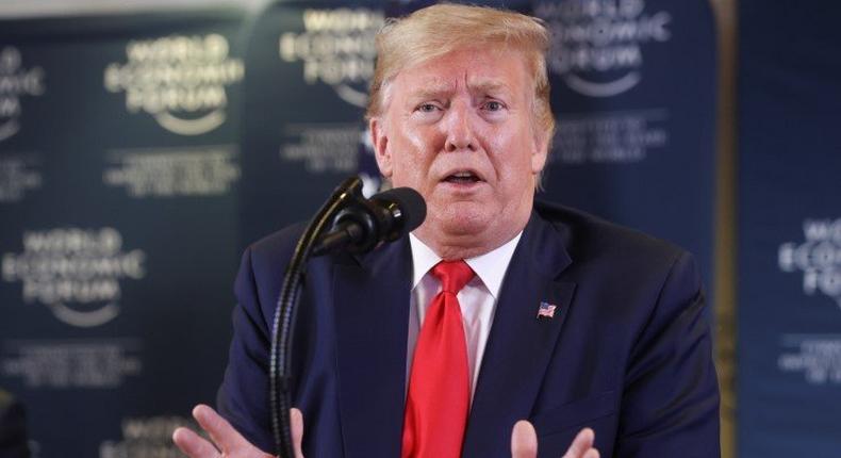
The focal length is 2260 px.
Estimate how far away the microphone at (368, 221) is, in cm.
302.3
